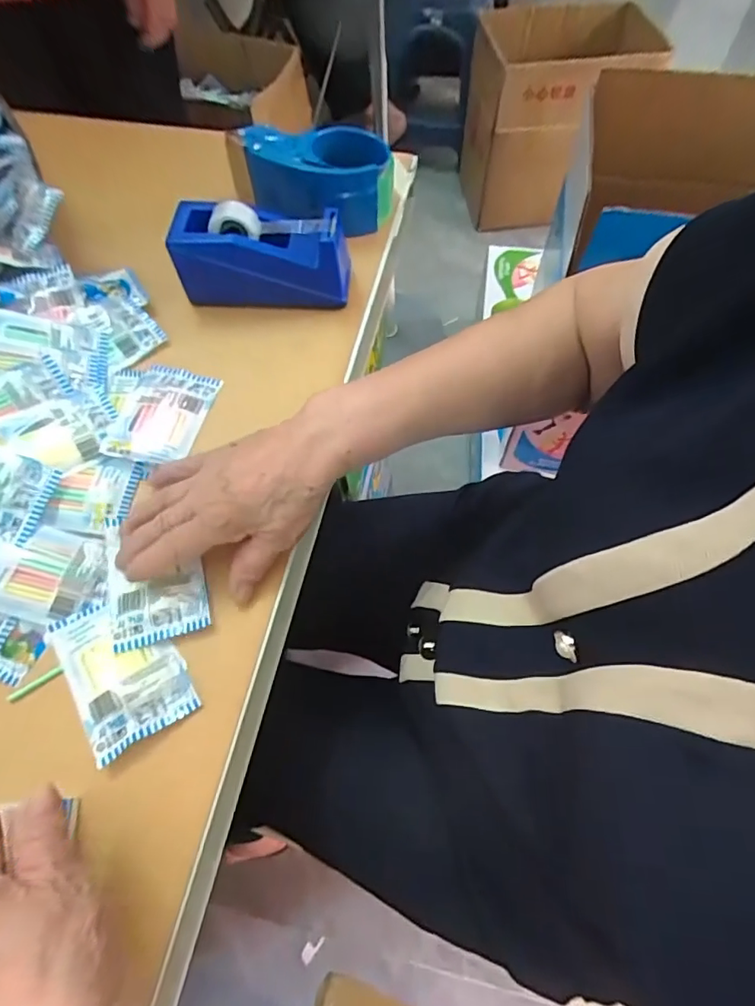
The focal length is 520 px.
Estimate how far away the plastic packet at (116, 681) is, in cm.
34.3
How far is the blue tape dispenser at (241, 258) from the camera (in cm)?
47.4
